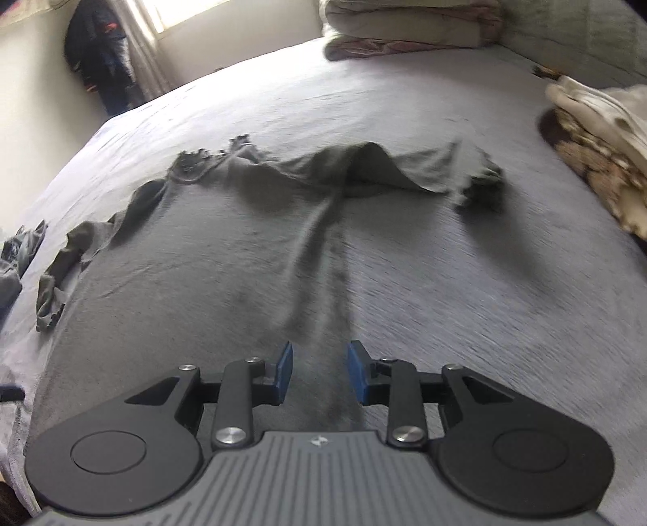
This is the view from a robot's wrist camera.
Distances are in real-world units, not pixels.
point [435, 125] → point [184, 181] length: 35.6 centimetres
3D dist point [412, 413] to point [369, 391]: 2.6 centimetres
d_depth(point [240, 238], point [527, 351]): 13.3 centimetres
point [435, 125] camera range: 33.1 centimetres
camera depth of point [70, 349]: 25.1 centimetres
